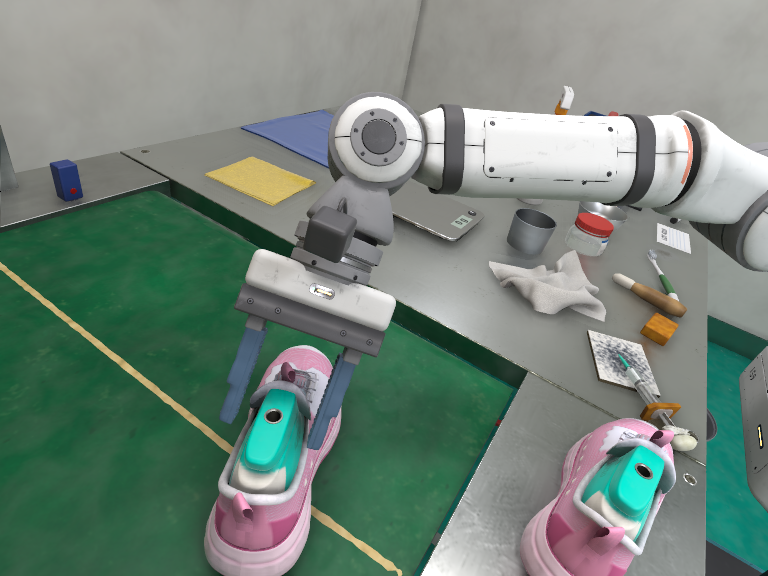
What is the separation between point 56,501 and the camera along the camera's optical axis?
15.61 inches

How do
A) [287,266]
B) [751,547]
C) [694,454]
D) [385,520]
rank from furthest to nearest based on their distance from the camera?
[751,547] → [694,454] → [385,520] → [287,266]

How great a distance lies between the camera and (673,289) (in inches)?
34.79

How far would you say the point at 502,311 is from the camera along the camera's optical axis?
736mm

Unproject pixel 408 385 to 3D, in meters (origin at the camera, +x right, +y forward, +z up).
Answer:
(0.031, 0.581, -0.123)

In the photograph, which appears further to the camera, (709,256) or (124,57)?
(709,256)

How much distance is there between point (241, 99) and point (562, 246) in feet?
4.10

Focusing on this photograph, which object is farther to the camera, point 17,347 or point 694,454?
point 694,454

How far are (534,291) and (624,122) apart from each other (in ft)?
1.36

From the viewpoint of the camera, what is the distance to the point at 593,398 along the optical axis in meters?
0.61

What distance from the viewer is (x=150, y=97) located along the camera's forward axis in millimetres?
1347

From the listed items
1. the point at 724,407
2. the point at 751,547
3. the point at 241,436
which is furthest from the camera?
the point at 724,407

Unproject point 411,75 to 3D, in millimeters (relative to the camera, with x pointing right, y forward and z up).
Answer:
(150, 2513, 1159)

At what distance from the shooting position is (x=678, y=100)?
76.63 inches

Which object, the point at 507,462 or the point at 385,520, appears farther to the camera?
the point at 507,462

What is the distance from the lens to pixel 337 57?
1.97 meters

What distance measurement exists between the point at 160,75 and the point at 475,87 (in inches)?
61.74

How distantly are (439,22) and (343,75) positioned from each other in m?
0.66

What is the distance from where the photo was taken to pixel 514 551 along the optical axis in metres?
0.43

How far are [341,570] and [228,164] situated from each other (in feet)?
2.71

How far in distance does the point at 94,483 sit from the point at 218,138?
0.86 meters

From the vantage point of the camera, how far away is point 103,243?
0.69 m

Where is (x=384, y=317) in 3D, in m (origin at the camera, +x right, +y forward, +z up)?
(0.000, 0.344, -0.022)
